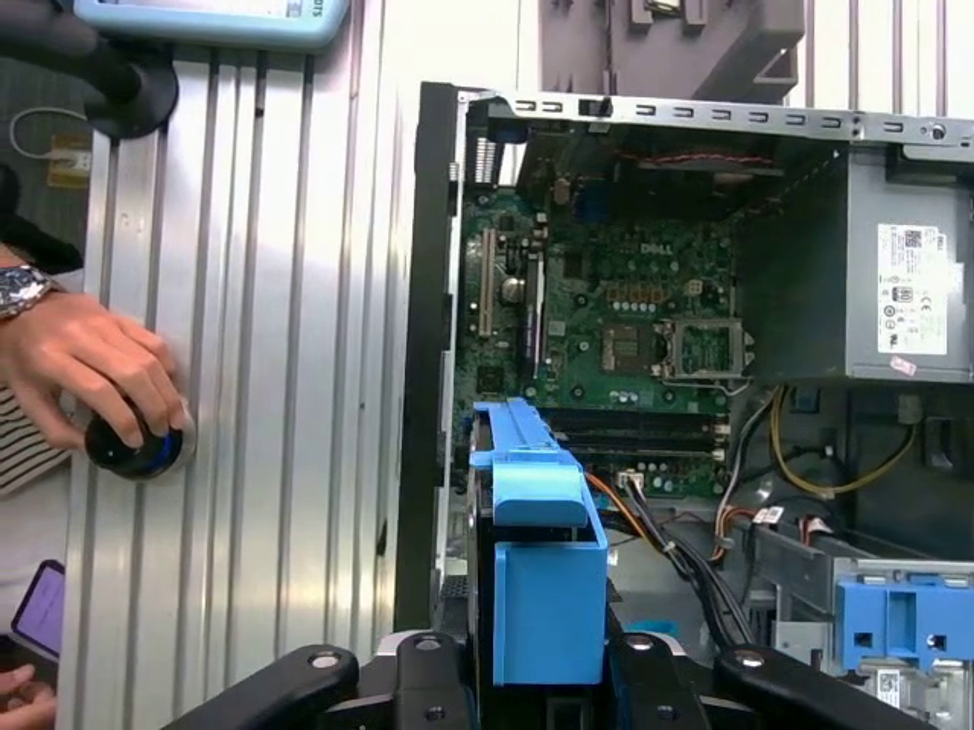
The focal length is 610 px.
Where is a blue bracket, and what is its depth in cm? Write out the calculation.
Position in the image: (915, 619)
Edges: (904, 581), (904, 660)
Size in pixels = 660 - 581 = 79 px
Physical size ≈ 4.4 cm
Distance from the camera = focal length · physical size / size in pixels = 610 · 4.4 / 79 = 34.0 cm
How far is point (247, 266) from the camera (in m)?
0.508
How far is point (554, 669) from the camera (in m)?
0.109
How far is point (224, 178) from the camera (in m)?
0.509
